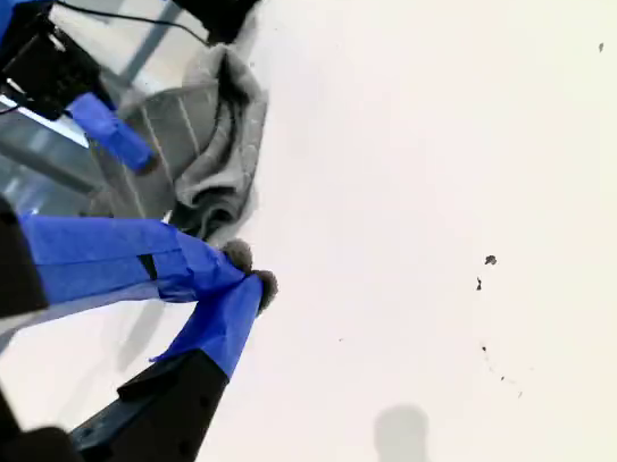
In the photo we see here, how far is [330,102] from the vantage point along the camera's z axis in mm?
337

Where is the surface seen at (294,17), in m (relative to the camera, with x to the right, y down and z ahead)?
(-0.013, -0.198, 0.475)

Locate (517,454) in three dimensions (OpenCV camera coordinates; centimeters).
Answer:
(5.4, 5.8, 13.6)

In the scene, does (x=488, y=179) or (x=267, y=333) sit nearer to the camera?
(x=488, y=179)

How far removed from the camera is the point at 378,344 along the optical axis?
0.635 feet

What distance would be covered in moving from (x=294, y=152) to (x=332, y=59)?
8.1 cm

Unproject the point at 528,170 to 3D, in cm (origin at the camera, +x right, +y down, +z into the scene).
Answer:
(7.6, -2.1, 18.0)

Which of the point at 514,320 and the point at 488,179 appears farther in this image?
the point at 488,179

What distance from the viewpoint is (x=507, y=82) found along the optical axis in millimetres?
212

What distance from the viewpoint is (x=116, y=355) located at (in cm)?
37.6

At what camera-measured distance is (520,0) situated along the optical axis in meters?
0.23

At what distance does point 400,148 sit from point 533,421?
14.3 cm

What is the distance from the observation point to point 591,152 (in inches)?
6.49

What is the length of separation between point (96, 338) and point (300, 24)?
0.32 m

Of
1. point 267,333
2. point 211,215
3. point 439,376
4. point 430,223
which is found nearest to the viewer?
point 439,376

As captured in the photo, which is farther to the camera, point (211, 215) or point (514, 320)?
point (211, 215)

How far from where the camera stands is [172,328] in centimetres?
32.8

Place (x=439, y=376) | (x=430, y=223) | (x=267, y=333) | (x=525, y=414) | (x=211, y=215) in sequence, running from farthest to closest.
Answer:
(x=211, y=215)
(x=267, y=333)
(x=430, y=223)
(x=439, y=376)
(x=525, y=414)

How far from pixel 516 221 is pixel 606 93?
5.1cm

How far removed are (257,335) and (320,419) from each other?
0.07m

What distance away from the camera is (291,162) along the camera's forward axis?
334 mm

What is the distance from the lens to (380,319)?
20.0 centimetres

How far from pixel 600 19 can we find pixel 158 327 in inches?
11.66
